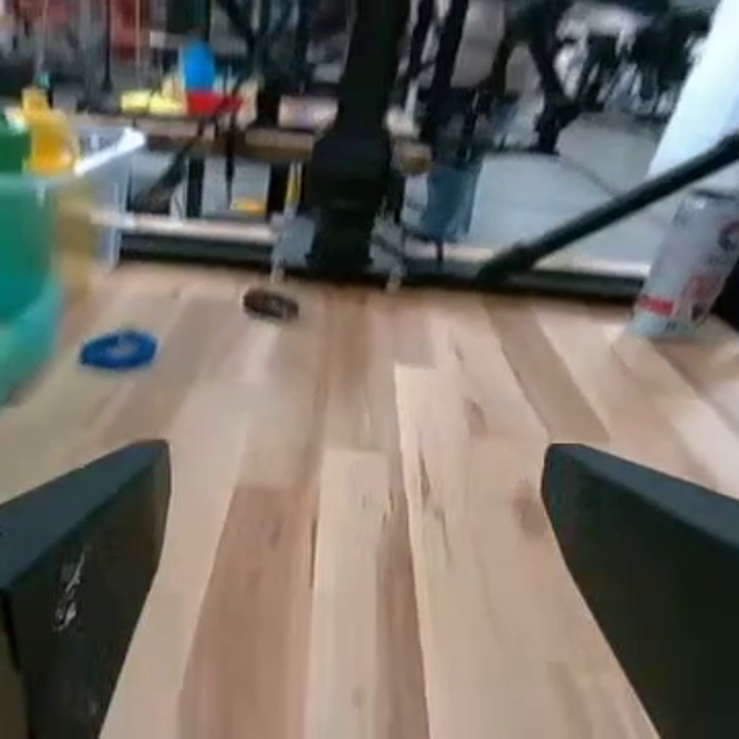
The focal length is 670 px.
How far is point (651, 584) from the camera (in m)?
0.084
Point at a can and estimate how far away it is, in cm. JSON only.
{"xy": [717, 218], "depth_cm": 67.9}
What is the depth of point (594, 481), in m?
0.096
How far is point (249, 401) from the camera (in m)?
0.528
